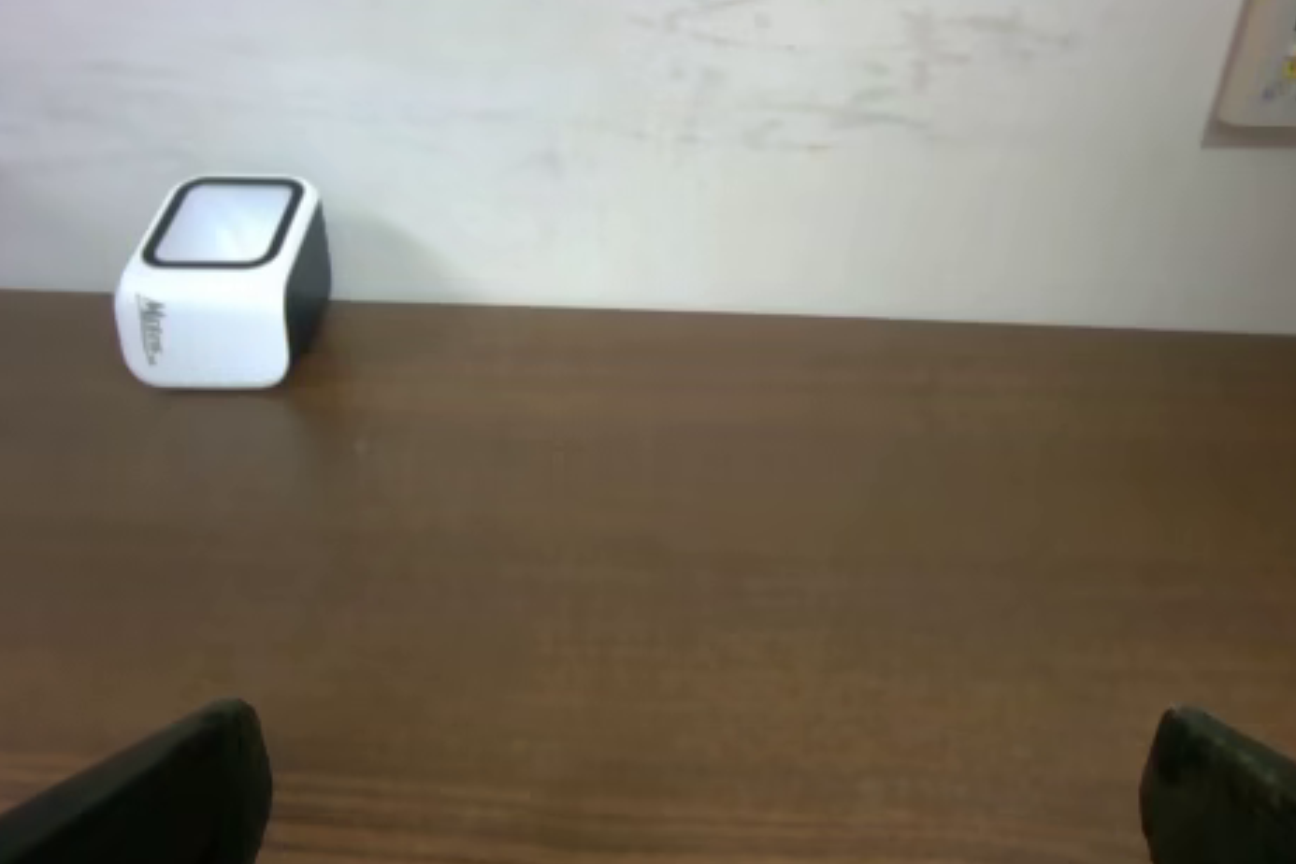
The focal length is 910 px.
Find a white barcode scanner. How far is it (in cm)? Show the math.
Pixel: (225, 276)
Edges: (122, 283), (329, 283)
Size in the image = 329 − 122 = 207 px
Physical size ≈ 11.6 cm
Distance = focal length × physical size / size in the image = 910 × 11.6 / 207 = 51.0 cm
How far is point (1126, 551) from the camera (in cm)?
40.7
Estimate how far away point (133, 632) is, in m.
0.342
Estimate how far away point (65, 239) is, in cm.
61.4
